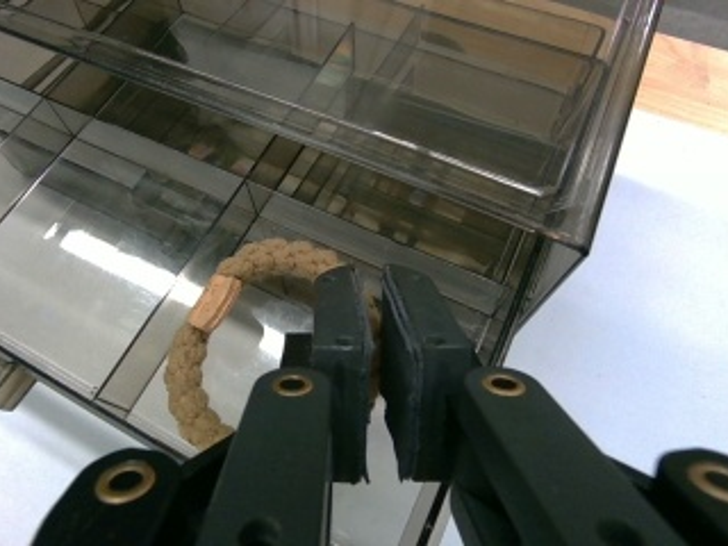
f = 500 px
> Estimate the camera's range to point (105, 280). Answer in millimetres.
211 millimetres
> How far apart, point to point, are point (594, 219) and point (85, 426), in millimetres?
186 millimetres
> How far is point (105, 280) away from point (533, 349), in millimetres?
184 millimetres
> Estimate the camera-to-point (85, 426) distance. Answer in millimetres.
181 millimetres
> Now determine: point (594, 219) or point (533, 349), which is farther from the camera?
Point (533, 349)
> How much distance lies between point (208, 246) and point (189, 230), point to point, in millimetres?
13 millimetres
